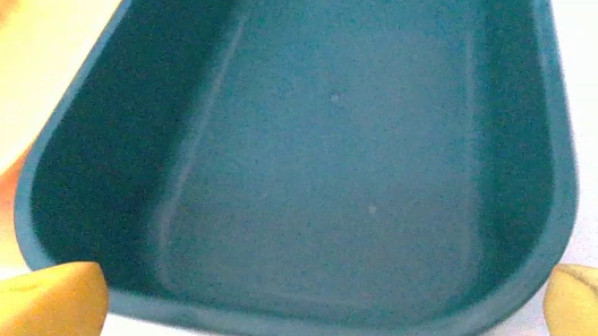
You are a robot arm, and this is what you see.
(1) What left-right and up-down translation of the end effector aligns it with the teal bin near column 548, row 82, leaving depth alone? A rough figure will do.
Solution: 64 mm to the right, 27 mm up
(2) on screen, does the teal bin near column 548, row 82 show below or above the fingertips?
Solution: Above
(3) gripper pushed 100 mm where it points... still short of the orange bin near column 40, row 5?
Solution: Yes
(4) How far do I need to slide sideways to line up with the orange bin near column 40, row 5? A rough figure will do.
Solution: 200 mm to the left
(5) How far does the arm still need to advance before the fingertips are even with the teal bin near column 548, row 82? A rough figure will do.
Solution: 50 mm
